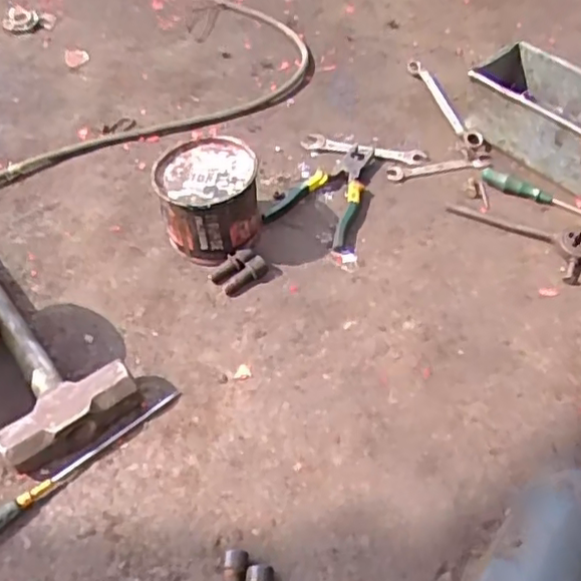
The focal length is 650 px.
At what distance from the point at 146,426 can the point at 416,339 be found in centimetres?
30.1

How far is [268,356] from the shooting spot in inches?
28.16

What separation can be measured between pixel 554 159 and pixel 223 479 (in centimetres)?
56.1

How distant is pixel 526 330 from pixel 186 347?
0.382m

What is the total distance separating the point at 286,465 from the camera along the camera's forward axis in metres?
0.638

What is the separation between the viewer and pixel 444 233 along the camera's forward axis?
0.804 meters

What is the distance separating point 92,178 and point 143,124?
118 millimetres

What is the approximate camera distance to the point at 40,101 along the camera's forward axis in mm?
1003

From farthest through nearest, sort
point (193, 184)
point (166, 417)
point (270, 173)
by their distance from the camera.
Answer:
point (270, 173) > point (193, 184) > point (166, 417)

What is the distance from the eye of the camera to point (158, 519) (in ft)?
2.019

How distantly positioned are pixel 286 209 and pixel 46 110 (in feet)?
1.416

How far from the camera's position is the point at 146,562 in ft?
1.947

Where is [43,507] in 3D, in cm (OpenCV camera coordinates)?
(-23.4, 20.6, 63.0)

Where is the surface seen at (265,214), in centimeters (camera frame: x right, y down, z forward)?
(-3.1, -9.6, 82.2)

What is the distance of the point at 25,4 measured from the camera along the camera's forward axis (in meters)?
1.203

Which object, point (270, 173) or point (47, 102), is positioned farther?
point (47, 102)

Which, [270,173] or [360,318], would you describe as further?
[270,173]

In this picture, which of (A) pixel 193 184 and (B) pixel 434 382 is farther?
(A) pixel 193 184

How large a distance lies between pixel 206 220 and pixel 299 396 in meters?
0.223

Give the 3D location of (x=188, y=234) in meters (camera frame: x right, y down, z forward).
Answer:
(-0.117, -0.065, 0.755)

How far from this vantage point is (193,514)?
0.617 meters

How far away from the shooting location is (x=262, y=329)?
0.738 metres

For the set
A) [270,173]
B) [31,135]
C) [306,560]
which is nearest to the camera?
[306,560]
